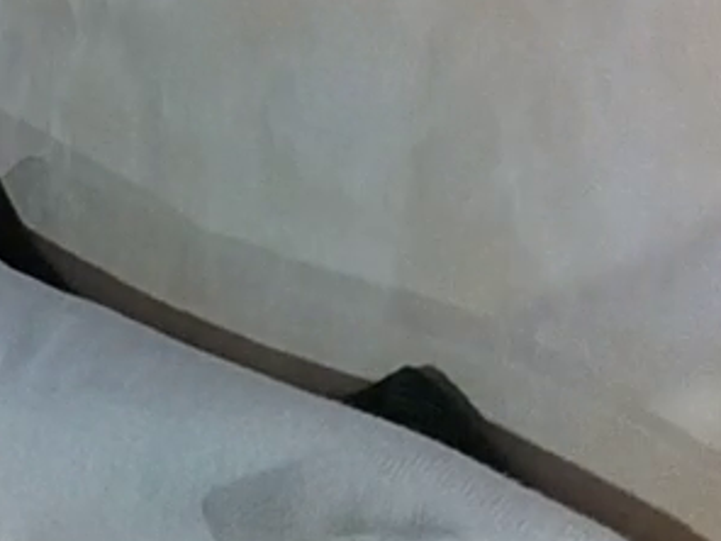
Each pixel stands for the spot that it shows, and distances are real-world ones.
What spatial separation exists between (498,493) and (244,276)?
57 millimetres

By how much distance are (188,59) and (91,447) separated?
0.223ft

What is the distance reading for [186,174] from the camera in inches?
5.38

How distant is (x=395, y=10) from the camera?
10.1cm

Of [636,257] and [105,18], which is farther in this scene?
[105,18]

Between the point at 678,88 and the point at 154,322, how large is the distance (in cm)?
10.3

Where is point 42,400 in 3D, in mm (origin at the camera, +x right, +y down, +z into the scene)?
(-57, 25, 143)

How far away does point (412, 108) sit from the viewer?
0.101 meters

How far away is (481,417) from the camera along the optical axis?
0.099 metres

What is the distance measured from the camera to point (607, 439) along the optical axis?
87 mm

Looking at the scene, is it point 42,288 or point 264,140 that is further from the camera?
point 42,288

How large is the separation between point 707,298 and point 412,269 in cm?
3.9

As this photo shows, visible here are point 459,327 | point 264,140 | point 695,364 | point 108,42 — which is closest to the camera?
point 695,364

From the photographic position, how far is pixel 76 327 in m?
0.144

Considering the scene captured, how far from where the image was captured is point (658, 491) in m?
0.083

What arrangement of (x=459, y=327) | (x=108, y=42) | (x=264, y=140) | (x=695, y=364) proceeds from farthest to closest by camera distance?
1. (x=108, y=42)
2. (x=264, y=140)
3. (x=459, y=327)
4. (x=695, y=364)

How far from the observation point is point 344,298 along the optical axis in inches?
4.47

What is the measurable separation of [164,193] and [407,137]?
0.186 ft

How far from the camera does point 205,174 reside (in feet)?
0.435

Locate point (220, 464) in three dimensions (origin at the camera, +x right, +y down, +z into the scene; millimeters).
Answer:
(-19, 28, 114)

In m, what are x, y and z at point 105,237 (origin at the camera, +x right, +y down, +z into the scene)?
(-0.050, -0.006, 0.159)

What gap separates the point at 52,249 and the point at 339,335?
0.091m

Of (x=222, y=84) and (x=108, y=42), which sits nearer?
(x=222, y=84)
